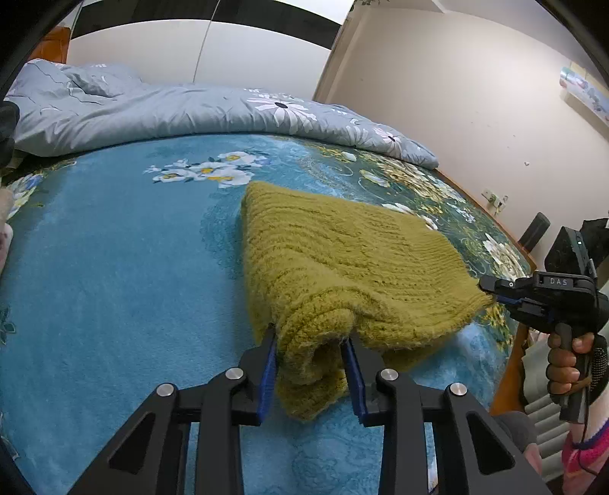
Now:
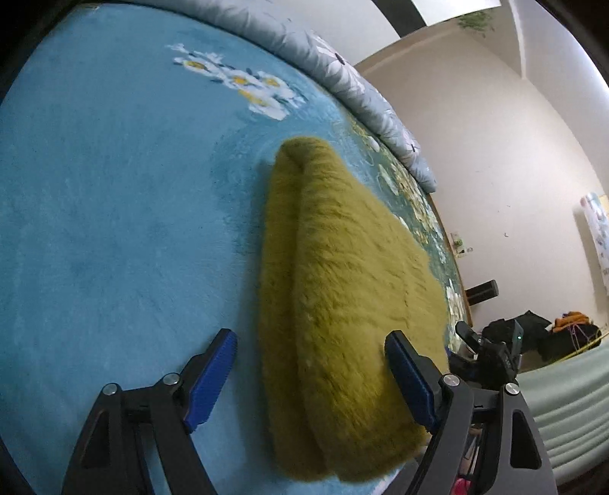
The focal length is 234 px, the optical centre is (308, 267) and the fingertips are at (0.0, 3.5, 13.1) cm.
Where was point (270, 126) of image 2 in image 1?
[239, 191]
